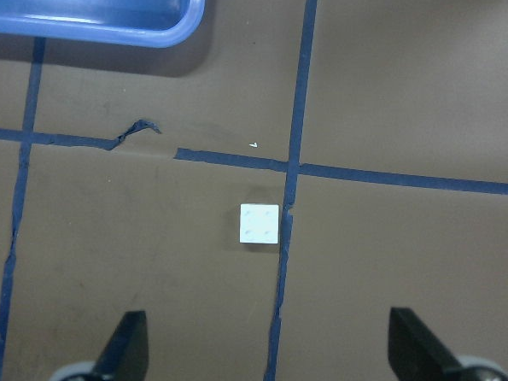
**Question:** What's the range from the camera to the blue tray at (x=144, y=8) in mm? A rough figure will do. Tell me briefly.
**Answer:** Maybe 353 millimeters.

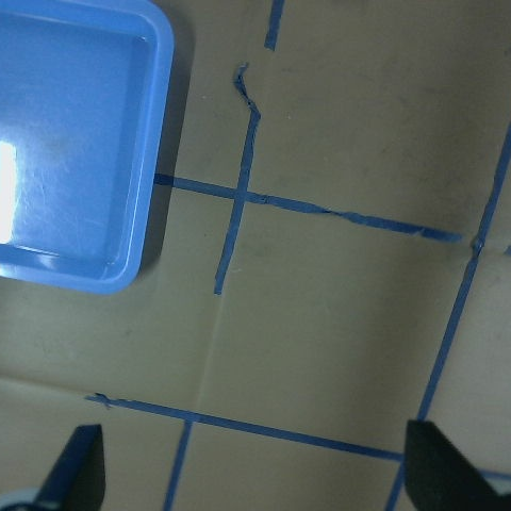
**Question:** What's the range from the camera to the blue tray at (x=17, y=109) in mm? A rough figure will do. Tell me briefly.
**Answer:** Maybe 458 millimeters.

